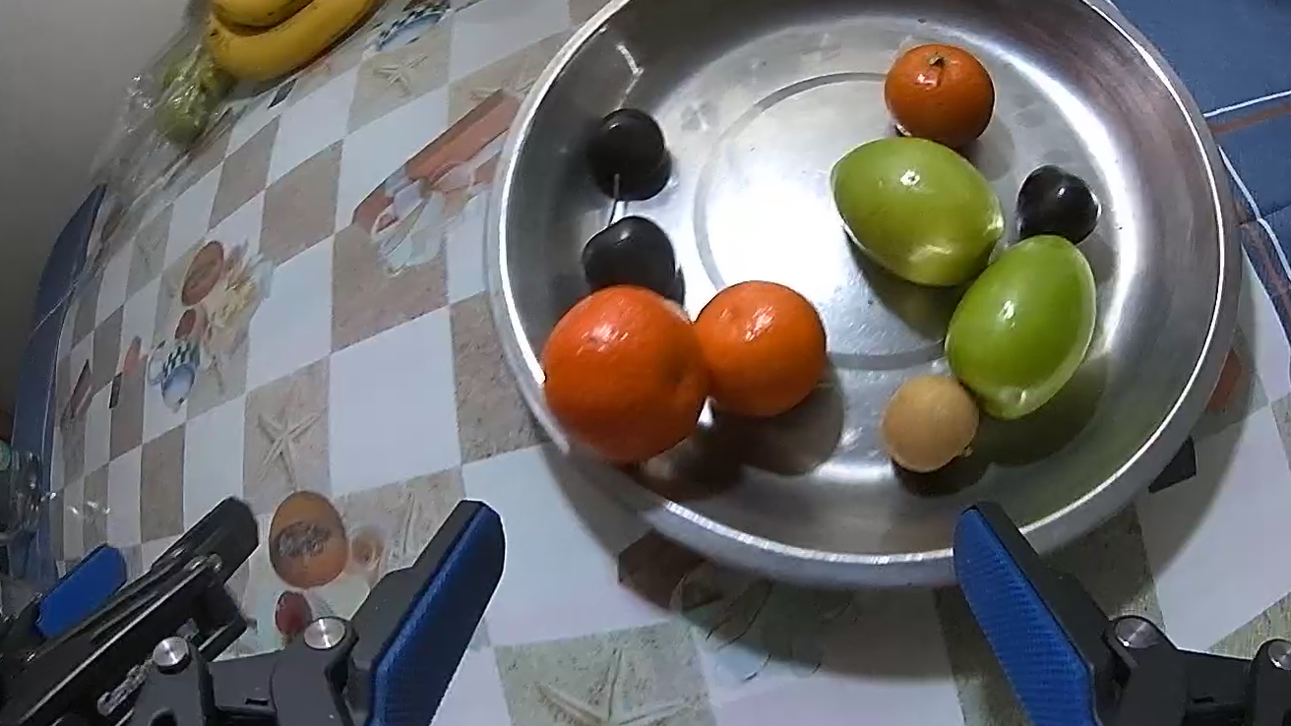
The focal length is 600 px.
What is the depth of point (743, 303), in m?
0.15
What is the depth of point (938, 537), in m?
0.13
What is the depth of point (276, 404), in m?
0.21
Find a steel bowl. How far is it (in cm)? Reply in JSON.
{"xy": [1191, 216], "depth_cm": 14.0}
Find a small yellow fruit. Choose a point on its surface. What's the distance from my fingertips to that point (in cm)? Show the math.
Where the fingertips would meet: pixel (728, 509), depth ≈ 12.9 cm
Small yellow fruit: pixel (929, 421), depth ≈ 14.2 cm
Forward = object depth - fingertip depth = 14.2 - 12.9 = 1.3 cm
Right of the fingertips ≈ 5.0 cm
Down from the fingertips ≈ -1.7 cm
Straight-line distance = √(forward² + right² + down²) = √(1.3² + 5.0² + (-1.7)²) = 5.4 cm
